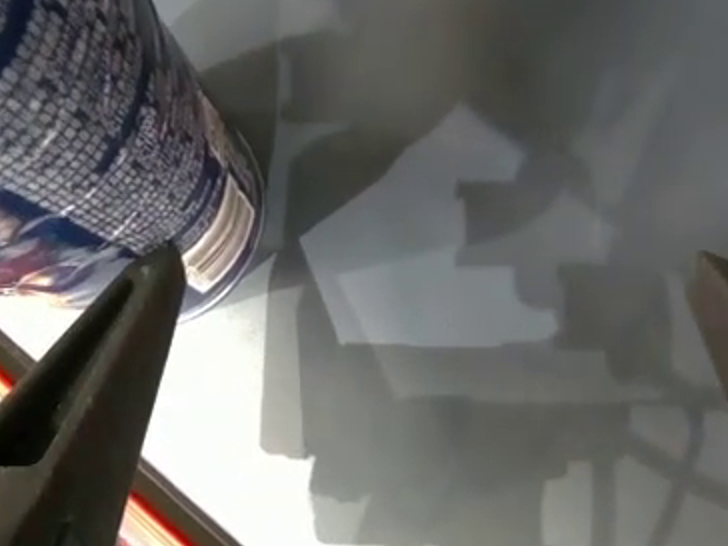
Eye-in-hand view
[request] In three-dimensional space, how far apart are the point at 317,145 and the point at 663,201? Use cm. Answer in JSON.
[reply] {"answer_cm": 11.1}
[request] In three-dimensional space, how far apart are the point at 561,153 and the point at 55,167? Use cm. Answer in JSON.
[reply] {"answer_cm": 15.6}
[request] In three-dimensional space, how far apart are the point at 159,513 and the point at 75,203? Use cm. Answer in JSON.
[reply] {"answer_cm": 11.3}
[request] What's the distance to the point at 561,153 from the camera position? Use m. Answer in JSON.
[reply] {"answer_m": 0.206}
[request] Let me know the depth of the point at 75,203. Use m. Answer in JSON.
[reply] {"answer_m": 0.104}
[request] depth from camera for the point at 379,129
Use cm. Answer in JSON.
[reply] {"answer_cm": 20.6}
